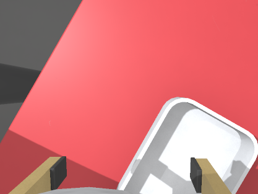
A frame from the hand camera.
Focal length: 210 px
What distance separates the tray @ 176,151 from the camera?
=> 20.6 cm.
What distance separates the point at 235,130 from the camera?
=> 20.1 cm.
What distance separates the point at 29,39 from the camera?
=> 84.6 cm.
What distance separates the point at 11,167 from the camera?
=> 22.3 cm.
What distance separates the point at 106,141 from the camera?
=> 21.5 cm.
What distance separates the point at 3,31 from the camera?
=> 85.3 cm.
